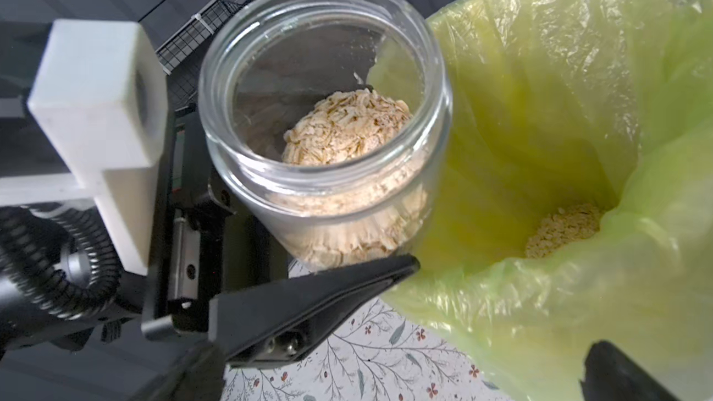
the yellow-green bag @ (x=637, y=114) lateral offset from jaws: 0.18 m right
forward distance from the fingertips along the tool axis to the yellow-green bag @ (x=637, y=114): 0.22 m
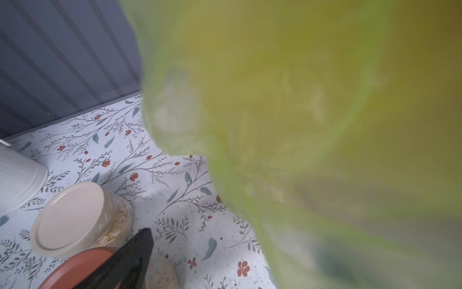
the cream-lidded jar @ (x=72, y=219) lateral offset from jaws: 0.19 m left
forward distance from the fingertips along the tool axis to the cream-lidded jar @ (x=72, y=219): 0.07 m
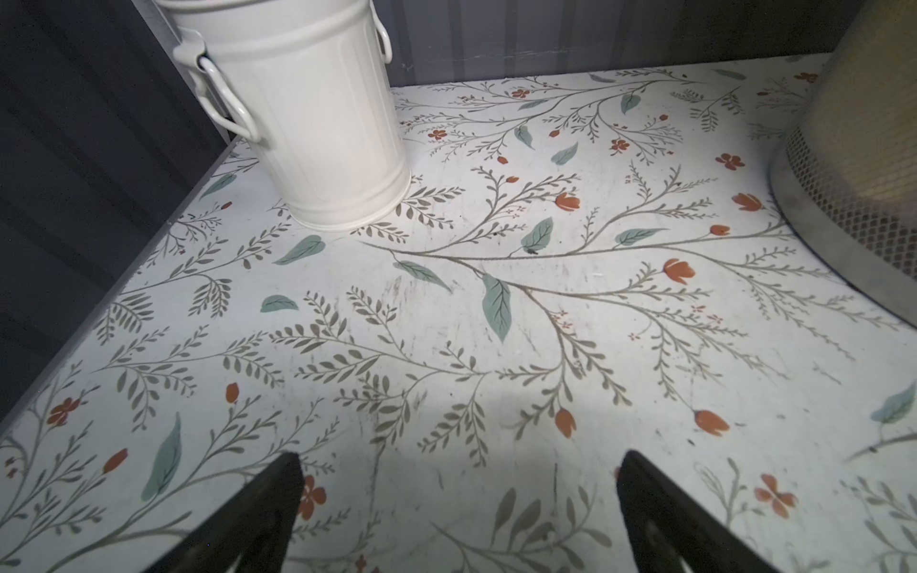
the white pen cup @ (x=308, y=124) lateral offset from jaws: 0.08 m left
forward distance from the fingertips along the tool axis to the white pen cup @ (x=308, y=124): 0.12 m
